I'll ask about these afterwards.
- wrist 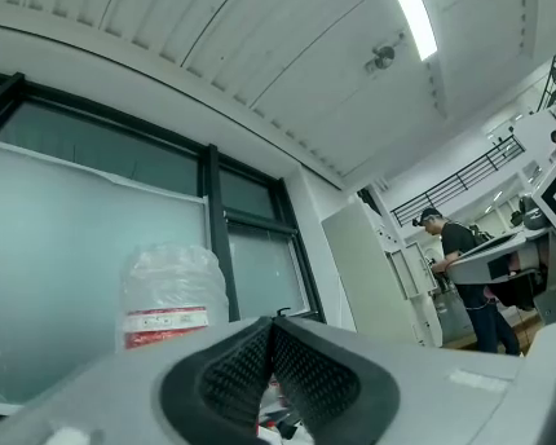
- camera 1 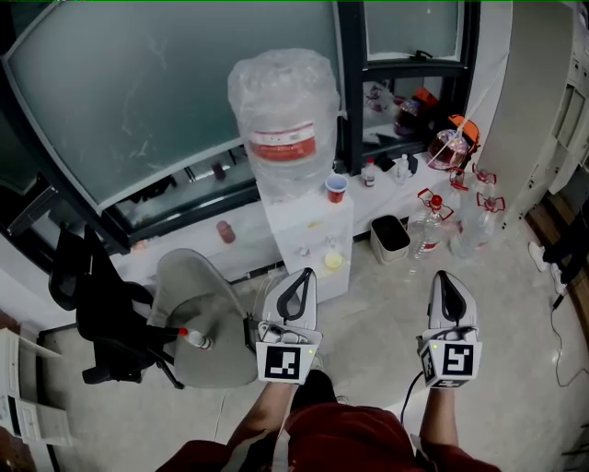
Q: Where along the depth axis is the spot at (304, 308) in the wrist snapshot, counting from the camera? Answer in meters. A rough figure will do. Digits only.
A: 1.6
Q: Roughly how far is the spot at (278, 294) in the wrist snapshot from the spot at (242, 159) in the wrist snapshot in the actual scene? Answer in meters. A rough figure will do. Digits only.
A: 1.3
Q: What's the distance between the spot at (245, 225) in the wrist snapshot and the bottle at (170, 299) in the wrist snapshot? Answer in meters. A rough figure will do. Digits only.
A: 1.2
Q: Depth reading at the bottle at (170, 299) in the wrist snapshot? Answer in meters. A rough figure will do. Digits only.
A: 0.4
